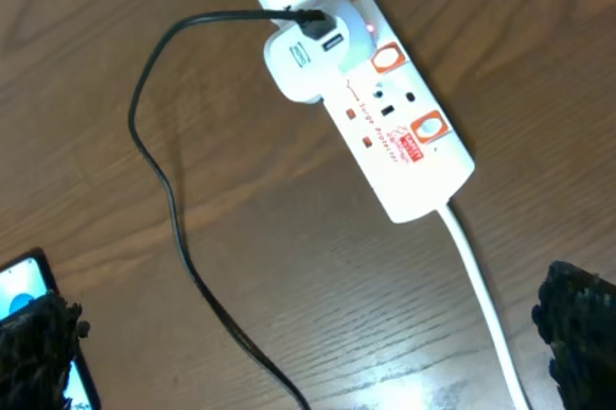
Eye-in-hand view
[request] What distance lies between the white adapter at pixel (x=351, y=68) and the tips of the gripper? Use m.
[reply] 0.22
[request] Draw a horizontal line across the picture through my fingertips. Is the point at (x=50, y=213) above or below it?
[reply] above
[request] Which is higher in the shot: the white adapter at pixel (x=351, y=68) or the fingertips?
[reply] the white adapter at pixel (x=351, y=68)
